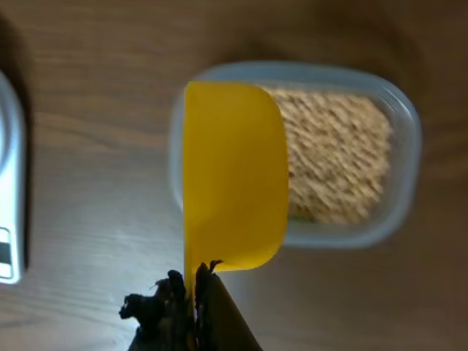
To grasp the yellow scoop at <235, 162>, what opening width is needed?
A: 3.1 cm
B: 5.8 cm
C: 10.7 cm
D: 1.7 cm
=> A
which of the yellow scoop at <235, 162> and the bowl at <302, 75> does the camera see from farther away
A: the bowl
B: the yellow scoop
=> A
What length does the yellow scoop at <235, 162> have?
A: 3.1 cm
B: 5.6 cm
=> B
